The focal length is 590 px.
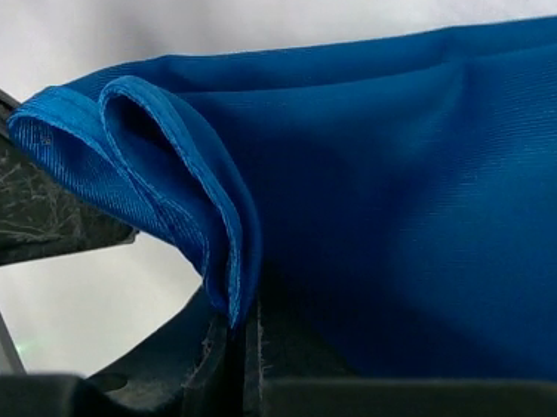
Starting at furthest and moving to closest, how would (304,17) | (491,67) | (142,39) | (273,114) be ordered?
(142,39) > (304,17) > (273,114) > (491,67)

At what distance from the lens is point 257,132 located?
0.138 metres

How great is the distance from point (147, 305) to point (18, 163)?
0.109 meters

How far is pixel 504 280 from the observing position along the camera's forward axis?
0.119 metres

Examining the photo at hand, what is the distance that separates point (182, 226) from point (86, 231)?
0.034 m

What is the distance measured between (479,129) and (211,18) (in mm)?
101

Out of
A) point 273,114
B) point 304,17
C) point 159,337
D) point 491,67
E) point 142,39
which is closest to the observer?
point 159,337

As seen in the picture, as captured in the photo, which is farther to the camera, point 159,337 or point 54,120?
point 54,120

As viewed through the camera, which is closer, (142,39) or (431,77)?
(431,77)

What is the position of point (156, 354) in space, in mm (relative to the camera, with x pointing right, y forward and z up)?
(-18, 86, -21)

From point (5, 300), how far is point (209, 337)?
0.311 meters

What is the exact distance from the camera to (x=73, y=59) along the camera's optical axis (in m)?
0.258

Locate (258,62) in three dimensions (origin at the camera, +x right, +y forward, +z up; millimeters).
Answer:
(-5, 146, 37)

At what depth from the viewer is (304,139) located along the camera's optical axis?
13.5 centimetres

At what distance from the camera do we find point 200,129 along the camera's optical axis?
116 millimetres

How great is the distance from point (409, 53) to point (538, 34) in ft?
0.087

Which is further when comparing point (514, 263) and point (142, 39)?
point (142, 39)

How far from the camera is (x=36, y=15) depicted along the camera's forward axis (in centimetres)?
28.4

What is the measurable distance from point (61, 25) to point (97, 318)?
5.30 inches

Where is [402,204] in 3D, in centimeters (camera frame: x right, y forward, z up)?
(2.7, 13.1, 0.1)

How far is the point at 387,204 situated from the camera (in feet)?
0.437

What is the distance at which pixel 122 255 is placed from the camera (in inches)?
9.44

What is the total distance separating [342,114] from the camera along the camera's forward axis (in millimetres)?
130
